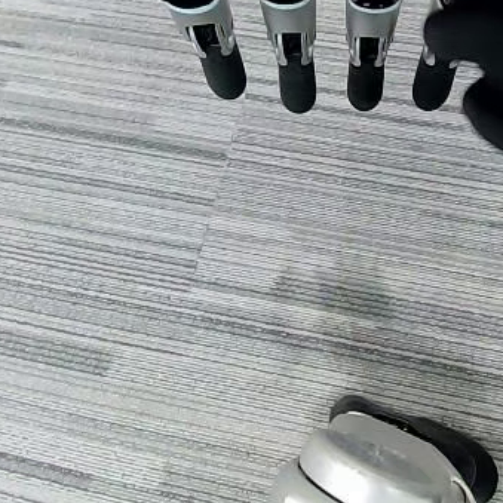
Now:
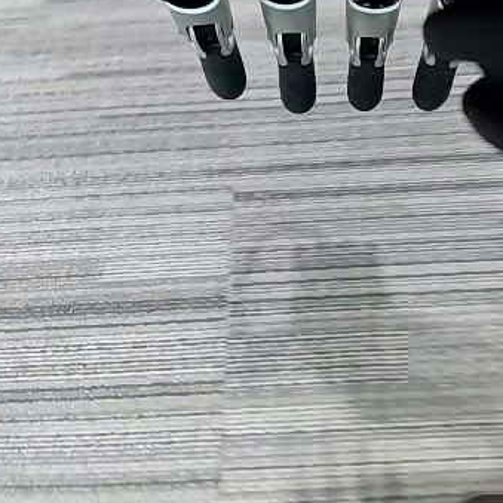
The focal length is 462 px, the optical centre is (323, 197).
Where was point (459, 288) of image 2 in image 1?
[371, 179]
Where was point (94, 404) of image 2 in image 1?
[136, 196]
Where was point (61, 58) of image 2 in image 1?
out of view
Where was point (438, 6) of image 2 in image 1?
on the gripper
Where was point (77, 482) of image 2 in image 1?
[120, 235]
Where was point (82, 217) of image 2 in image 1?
[147, 88]
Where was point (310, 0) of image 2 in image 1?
on the gripper
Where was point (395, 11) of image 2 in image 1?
on the gripper
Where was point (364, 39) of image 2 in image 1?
on the gripper
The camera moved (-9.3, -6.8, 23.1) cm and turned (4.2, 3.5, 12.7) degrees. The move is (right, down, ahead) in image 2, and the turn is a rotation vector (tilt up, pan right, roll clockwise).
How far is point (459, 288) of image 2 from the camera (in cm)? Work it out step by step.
Match in image 1: (371, 179)
Lens distortion: small
Without the rotation = (371, 179) rotated by (-4.2, -3.5, -12.7) degrees = (341, 206)
Disparity in x = 341 - 459 = -118 px
Pixels from centre = 341 - 323 = 18 px
Depth = (focal length * move right - pixels from centre * move ahead) / disparity = (462 * (-9.3) - 18 * 23.1) / (-118) = (-4296.6 - 415.8) / (-118) = -4712.4 / (-118) = 39.9 cm
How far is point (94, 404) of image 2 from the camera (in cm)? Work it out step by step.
Match in image 1: (136, 196)
Lens distortion: small
Without the rotation = (136, 196) rotated by (-4.2, -3.5, -12.7) degrees = (110, 276)
Disparity in y = 276 - 404 = -128 px
Pixels from centre = 276 - 197 = 79 px
Depth = (focal length * move down - pixels from centre * move ahead) / disparity = (462 * (-6.8) - 79 * 23.1) / (-128) = (-3141.6 - 1824.9) / (-128) = -4966.5 / (-128) = 38.8 cm
